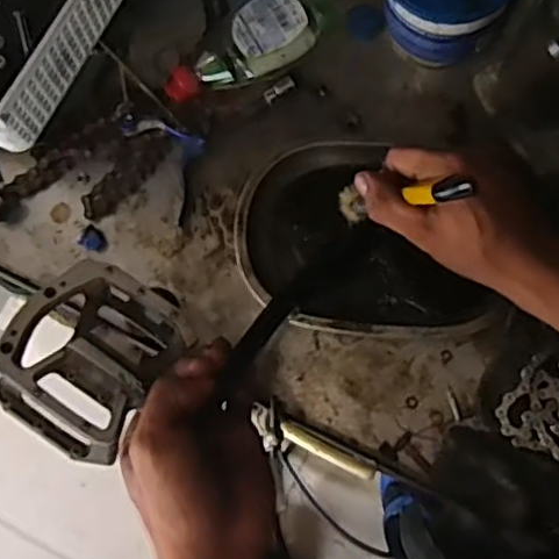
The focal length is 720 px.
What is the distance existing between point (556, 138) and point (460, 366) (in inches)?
7.88

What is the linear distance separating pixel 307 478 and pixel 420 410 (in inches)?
33.44

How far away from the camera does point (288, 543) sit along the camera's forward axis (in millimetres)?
1362

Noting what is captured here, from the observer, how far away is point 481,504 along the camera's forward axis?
52.5 cm

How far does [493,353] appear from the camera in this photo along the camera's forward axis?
55.6cm

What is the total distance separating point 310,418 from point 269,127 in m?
0.24

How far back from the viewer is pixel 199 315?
58.4cm

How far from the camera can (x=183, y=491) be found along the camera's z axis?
40.2 cm

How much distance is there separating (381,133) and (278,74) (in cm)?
10.1

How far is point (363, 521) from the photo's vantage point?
1.34 meters

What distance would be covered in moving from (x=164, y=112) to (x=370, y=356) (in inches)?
10.19

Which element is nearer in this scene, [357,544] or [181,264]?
[181,264]

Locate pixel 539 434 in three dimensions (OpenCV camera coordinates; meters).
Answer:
(0.190, 0.111, 0.536)

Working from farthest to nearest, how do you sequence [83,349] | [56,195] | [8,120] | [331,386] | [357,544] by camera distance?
[357,544]
[56,195]
[331,386]
[8,120]
[83,349]

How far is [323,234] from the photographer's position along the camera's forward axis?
1.920 feet

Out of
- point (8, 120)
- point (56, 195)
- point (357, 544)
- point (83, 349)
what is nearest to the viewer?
point (83, 349)

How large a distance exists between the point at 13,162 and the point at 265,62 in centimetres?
23.4

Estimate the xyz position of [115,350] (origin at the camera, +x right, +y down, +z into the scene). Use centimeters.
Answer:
(-9.7, 4.1, 44.9)

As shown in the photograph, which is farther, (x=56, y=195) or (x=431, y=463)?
(x=56, y=195)

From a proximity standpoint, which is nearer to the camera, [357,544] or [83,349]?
[83,349]

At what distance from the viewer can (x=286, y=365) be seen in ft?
1.88

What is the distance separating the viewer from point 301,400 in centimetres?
56.7

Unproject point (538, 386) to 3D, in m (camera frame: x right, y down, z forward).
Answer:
(0.193, 0.078, 0.541)
